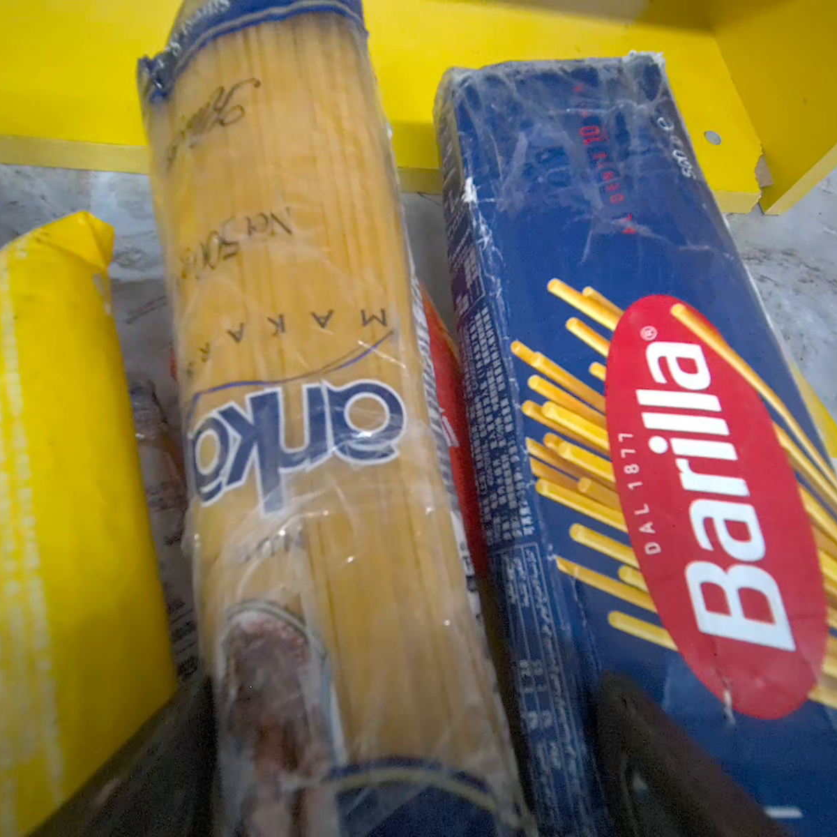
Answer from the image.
Operator: Am I right that the red label at <706, 480> is wider than 4 inches?
Robot: no
Operator: What's the distance from my viewpoint to the red label at <706, 480>? Tell me briefly.
Robot: The depth is 4 inches.
